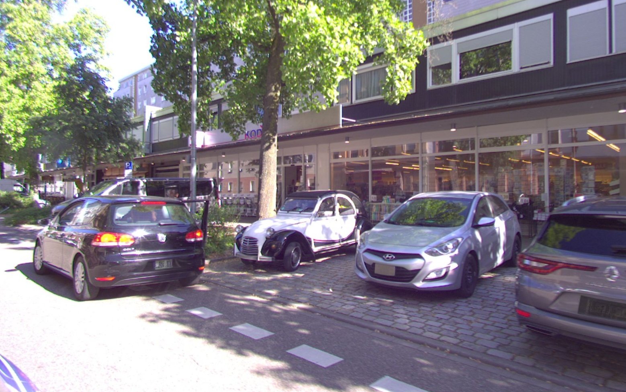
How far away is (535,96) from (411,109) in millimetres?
4378

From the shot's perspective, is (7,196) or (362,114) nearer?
(362,114)

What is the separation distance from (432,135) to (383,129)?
194 centimetres

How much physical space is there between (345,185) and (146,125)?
1879 centimetres

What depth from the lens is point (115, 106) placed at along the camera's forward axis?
21.7 meters

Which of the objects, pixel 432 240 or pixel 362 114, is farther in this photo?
pixel 362 114

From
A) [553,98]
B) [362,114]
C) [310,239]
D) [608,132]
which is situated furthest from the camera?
[362,114]

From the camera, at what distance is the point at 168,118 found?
29.1 metres

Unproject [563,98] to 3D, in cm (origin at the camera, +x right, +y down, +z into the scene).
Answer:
(616, -231, 944)

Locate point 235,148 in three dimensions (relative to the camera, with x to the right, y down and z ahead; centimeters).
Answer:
(-378, -225, 1981)

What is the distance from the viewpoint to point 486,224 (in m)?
6.08

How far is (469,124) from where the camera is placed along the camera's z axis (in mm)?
12787

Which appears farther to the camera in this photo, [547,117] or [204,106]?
[204,106]

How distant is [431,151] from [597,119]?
17.7 ft

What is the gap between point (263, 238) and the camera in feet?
24.9

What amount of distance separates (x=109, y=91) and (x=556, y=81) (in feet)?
67.3

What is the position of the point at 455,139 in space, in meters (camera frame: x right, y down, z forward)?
(4.99, -1.90, 13.69)

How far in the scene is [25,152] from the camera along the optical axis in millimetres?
30839

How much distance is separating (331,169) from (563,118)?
941cm

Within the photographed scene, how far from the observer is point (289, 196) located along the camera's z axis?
29.6ft

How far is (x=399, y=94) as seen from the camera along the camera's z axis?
10.7m

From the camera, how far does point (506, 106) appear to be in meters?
10.4

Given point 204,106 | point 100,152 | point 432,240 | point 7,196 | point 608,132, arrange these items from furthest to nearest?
point 7,196
point 100,152
point 204,106
point 608,132
point 432,240
